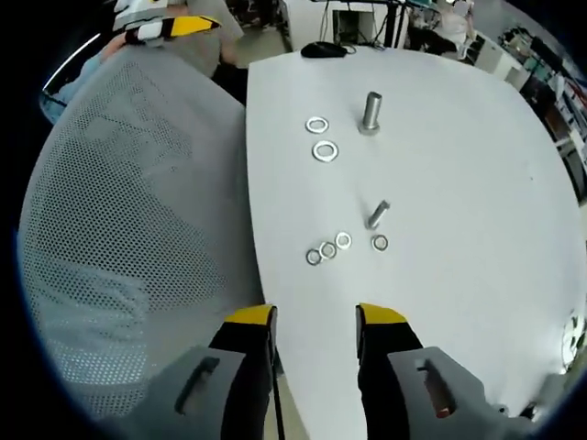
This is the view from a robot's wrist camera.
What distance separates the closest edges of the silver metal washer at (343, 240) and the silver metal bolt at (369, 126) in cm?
~15 cm
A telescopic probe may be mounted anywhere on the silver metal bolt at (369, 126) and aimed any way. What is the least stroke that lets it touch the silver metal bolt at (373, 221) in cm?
~13 cm
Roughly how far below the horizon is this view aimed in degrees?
~70°
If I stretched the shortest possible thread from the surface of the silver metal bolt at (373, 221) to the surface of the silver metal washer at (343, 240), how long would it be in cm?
~2 cm
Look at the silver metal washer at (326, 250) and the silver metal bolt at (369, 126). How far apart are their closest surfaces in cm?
~16 cm
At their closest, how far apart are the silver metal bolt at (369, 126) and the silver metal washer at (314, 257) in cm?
~18 cm
